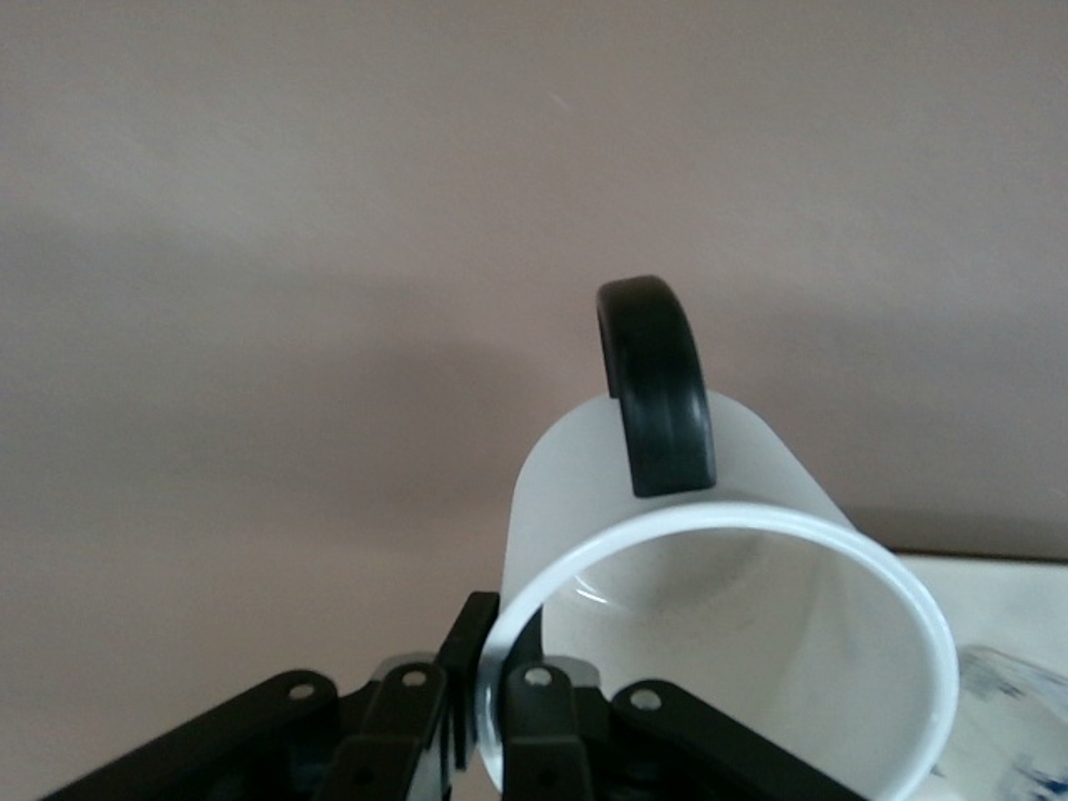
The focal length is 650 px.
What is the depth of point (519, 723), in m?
0.104
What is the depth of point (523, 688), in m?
0.115
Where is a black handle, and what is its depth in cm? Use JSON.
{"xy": [654, 382], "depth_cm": 12.0}
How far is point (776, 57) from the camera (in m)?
0.300
